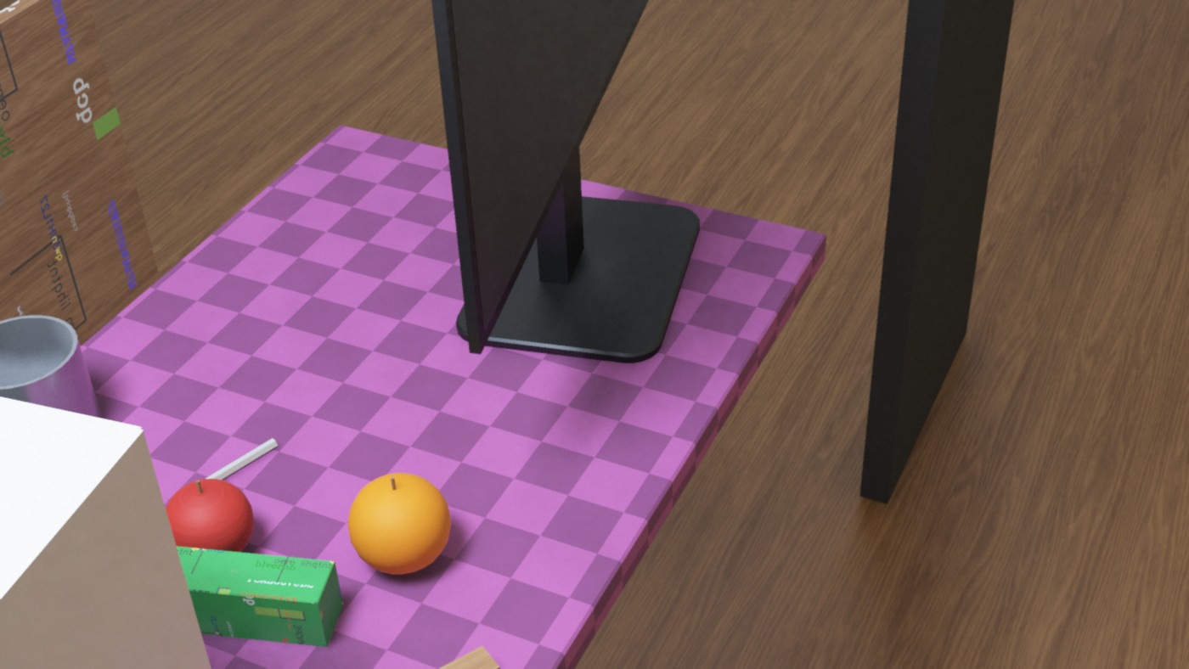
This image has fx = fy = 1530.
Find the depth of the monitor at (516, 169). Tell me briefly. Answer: 3.4 feet from the camera.
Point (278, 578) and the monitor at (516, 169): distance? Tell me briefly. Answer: Roughly 1.0 feet in a straight line.
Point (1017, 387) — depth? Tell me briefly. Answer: It's roughly 8.3 feet from the lens.
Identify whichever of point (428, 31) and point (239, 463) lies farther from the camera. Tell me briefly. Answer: Point (428, 31) is the more distant one.
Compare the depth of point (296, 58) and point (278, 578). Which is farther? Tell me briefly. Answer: Point (296, 58) sits farther back.
